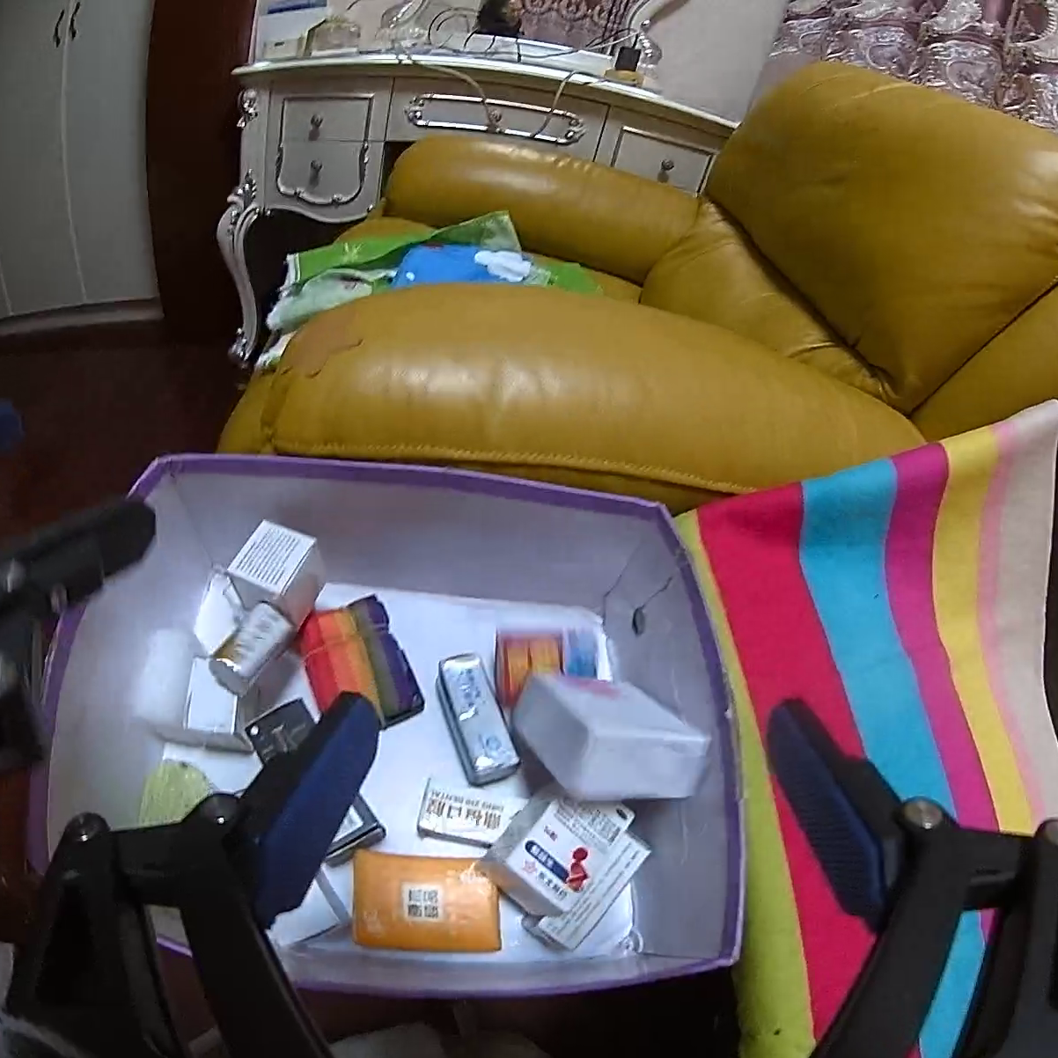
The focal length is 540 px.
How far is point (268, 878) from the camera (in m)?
0.064
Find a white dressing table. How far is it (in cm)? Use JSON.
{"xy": [478, 115], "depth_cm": 86.0}
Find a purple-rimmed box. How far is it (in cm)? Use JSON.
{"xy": [407, 481], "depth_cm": 26.6}
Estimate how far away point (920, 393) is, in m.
0.465
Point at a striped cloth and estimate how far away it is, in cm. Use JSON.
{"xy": [962, 661], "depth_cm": 29.4}
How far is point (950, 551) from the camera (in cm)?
30.7
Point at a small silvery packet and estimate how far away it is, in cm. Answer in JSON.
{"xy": [478, 718], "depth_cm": 29.6}
